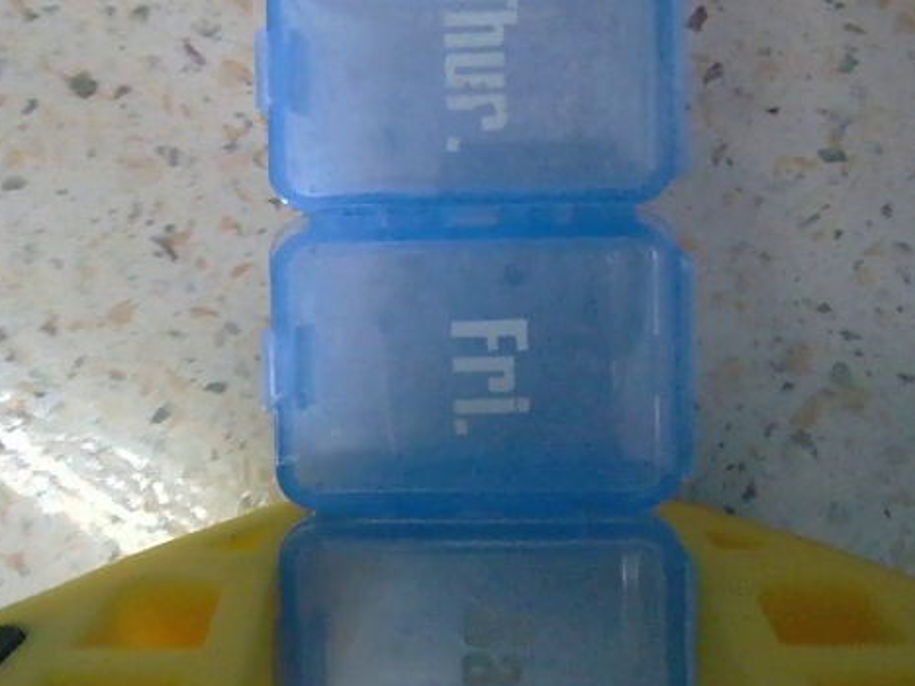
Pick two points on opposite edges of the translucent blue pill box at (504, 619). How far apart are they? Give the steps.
True size ≈ 3.9 cm
Opposite edges: (283, 619), (690, 619)
Size in pixels = 690 - 283 = 407 px
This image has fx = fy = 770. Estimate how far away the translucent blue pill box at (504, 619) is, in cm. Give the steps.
Distance from the camera = focal length · true size / size in pixels = 770 · 3.9 / 407 = 7.4 cm
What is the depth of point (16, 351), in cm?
10.1
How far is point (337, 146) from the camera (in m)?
0.072
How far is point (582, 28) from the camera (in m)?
0.070
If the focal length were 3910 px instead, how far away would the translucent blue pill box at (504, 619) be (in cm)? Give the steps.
Distance from the camera = focal length · true size / size in pixels = 3910 · 3.9 / 407 = 37.5 cm
